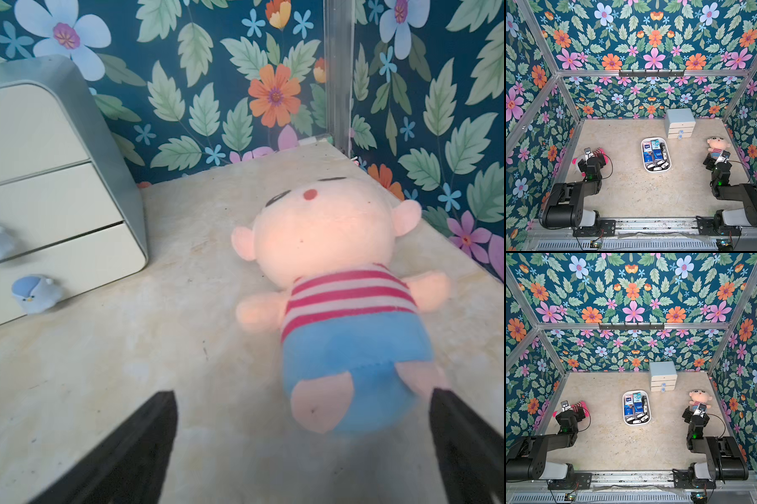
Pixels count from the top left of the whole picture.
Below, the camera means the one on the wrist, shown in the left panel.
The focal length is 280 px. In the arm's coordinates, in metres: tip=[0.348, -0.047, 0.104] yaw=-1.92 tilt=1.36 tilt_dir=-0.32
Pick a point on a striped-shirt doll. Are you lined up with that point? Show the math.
Striped-shirt doll: pixel (342, 279)
Going straight down, the gripper lands at: (311, 491)
Error right in the image ~ 0.027 m
Error up in the image ~ 0.080 m
Image right, in the arm's axes = (cos(yaw), sin(yaw)) = (cos(-1.92), sin(-1.92)) = (-0.342, -0.940)
Image up, in the arm's axes = (-sin(yaw), cos(yaw)) = (0.940, -0.342)
Move = error right * image right + error up * image up = 0.027 * (-0.342, -0.940) + 0.080 * (0.940, -0.342) = (0.066, -0.053) m
Goal = tip + move = (0.348, -0.047) + (0.066, -0.053) = (0.414, -0.100) m
Distance to move = sqrt(0.066**2 + (-0.053)**2) = 0.085 m
Lined up (within 0.02 m)? 0.085 >= 0.02, so no
